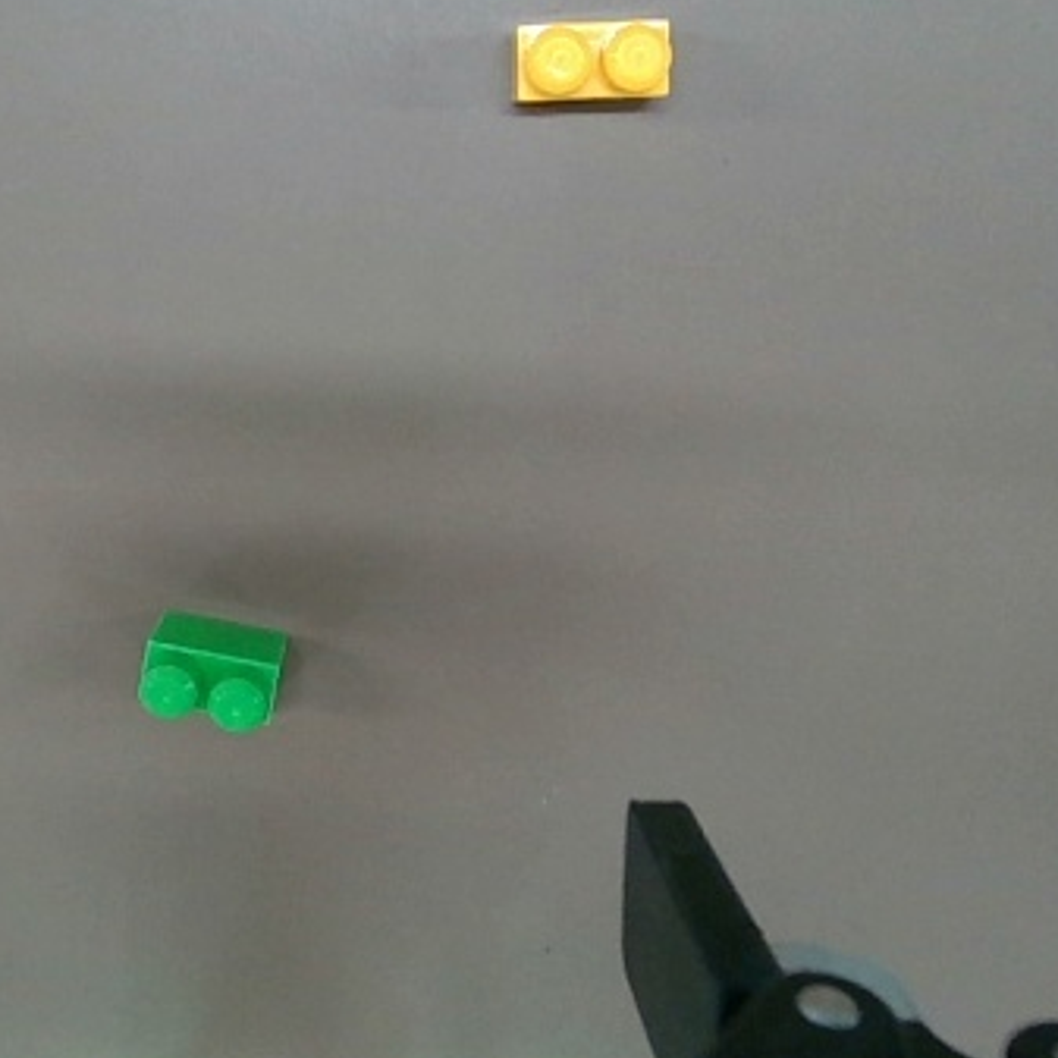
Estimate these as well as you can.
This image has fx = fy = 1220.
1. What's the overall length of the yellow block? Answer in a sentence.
I make the yellow block about 6.1 cm.
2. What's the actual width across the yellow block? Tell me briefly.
roughly 3.2 cm
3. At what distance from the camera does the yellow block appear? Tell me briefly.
About 48.9 cm.
